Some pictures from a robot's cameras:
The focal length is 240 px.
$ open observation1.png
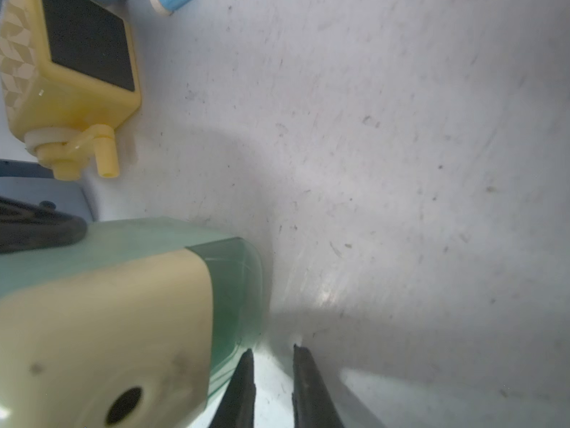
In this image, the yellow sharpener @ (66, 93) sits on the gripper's left.
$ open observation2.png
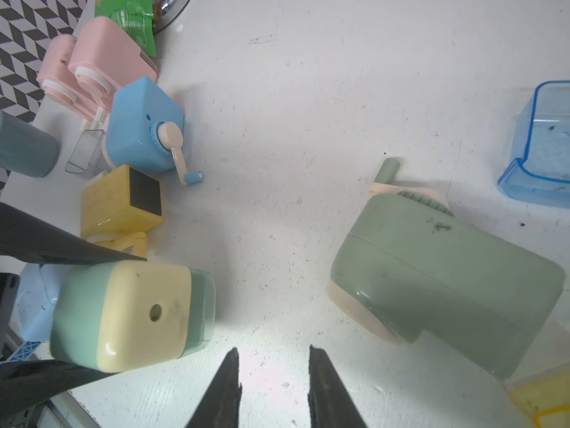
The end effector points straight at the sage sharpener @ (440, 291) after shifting 0.077 m right and 0.012 m up.
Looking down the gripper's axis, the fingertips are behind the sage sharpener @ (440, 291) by 0.022 m.
